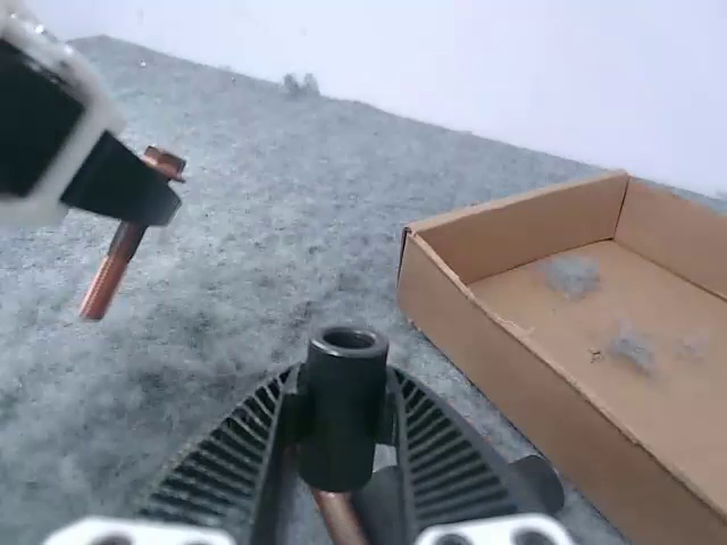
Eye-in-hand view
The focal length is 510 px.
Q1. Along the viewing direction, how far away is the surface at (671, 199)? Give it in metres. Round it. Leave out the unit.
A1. 0.26

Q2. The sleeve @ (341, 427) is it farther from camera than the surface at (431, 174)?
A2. Nope

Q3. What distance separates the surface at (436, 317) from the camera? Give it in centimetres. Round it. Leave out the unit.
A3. 20

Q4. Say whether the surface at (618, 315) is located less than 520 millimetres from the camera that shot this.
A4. Yep

